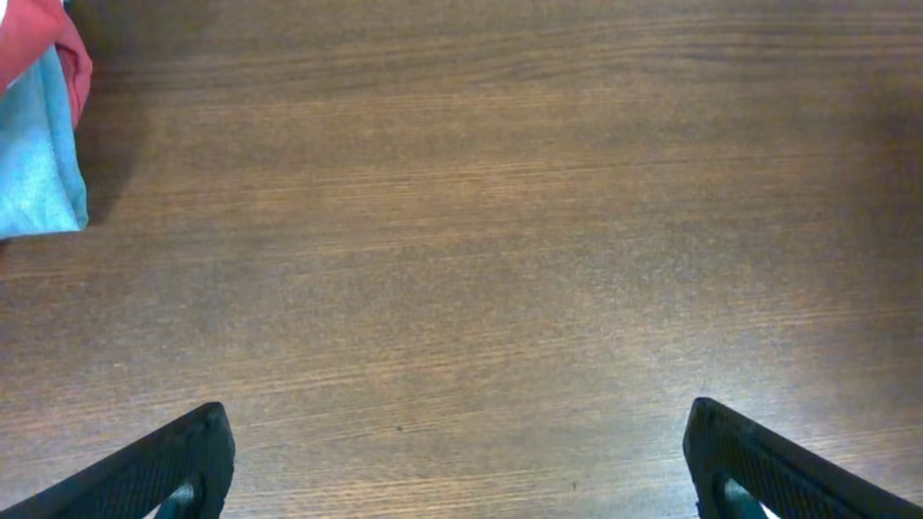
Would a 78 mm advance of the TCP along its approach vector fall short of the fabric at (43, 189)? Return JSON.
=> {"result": true}
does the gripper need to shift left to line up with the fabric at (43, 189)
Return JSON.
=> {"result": true}
